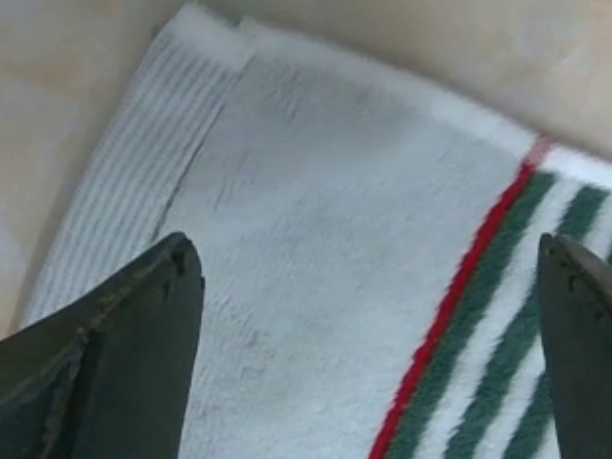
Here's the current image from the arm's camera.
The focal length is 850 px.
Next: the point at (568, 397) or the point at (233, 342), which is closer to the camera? point at (568, 397)
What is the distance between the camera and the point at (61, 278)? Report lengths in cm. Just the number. 18.3
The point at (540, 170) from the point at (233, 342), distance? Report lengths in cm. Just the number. 8.1
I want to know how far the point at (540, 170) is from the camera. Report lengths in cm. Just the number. 19.6
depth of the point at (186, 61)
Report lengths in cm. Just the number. 17.3
